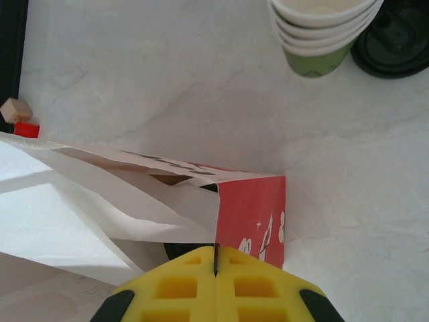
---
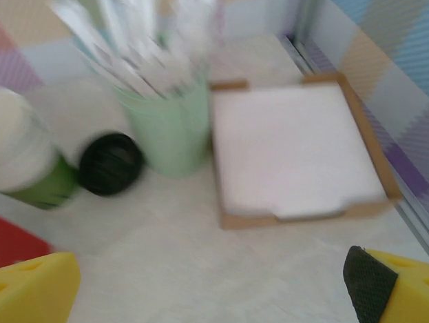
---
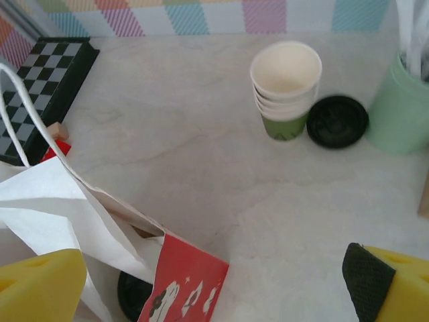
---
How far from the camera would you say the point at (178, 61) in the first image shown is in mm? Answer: 380 millimetres or so.
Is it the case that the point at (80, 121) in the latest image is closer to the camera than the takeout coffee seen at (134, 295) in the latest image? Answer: Nope.
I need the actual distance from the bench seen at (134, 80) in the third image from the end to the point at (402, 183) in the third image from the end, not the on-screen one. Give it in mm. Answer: Best guess: 377 millimetres.
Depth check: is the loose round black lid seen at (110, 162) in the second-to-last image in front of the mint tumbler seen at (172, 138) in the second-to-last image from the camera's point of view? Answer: Nope.
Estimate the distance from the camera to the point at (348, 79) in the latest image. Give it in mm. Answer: That's 482 millimetres.
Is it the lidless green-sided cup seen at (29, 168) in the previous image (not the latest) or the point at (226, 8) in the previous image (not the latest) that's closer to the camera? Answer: It looks like the lidless green-sided cup seen at (29, 168) in the previous image (not the latest) is nearer.
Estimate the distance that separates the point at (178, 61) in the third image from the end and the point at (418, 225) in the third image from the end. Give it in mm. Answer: It comes to 358 millimetres.
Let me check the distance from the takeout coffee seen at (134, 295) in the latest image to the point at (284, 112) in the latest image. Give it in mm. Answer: Around 291 millimetres.
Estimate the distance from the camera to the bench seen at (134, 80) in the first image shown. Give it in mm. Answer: 402 millimetres or so.
